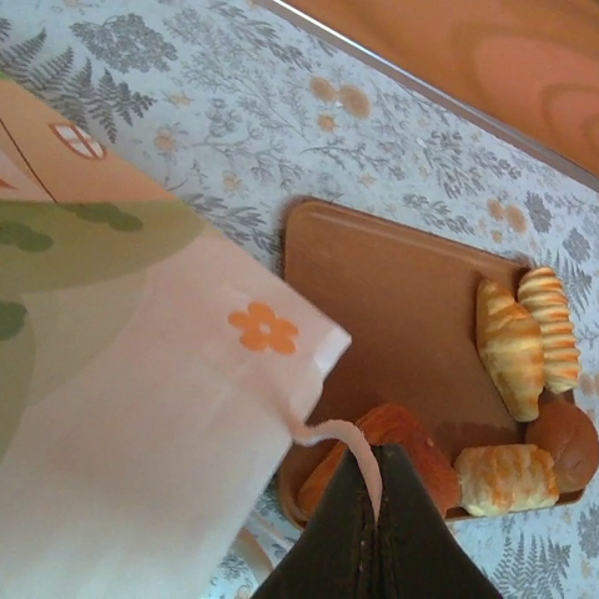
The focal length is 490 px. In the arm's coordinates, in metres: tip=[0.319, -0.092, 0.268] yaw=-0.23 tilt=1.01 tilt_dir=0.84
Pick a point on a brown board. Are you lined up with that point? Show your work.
Brown board: pixel (397, 283)
Spot straight below the gripper: (111, 482)
Offset right in the image ~ 0.221 m
Offset up in the image ~ 0.183 m
Image right, in the arm's axes = (cos(yaw), sin(yaw)) = (cos(-0.23), sin(-0.23)) = (0.974, -0.228)
Image up, in the arm's axes = (-sin(yaw), cos(yaw)) = (0.228, 0.974)
Move = offset right * image right + offset up * image up = 0.221 * (0.974, -0.228) + 0.183 * (0.228, 0.974) = (0.257, 0.128) m
Target = tip + move = (0.319, -0.092) + (0.257, 0.128) = (0.576, 0.036) m
Length of the move = sqrt(0.257**2 + 0.128**2) = 0.287 m
Lined up (within 0.02 m)? 0.287 >= 0.02, so no
